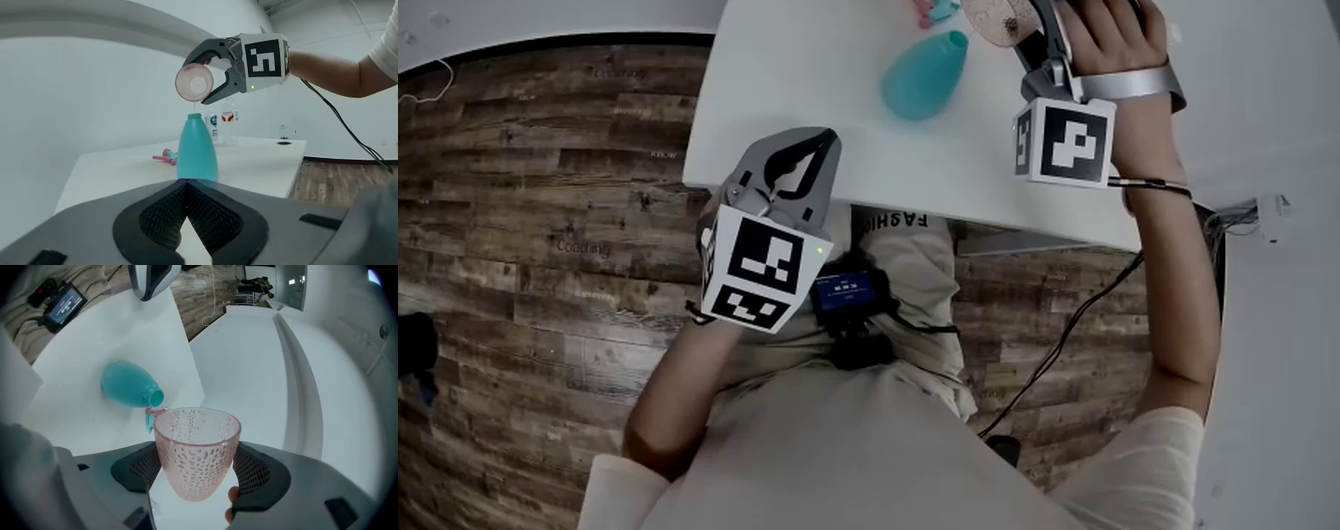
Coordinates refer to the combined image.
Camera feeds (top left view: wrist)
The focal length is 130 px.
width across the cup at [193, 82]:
3.1 in
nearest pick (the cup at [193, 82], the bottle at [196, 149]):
the bottle
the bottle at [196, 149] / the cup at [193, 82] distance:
5.3 in
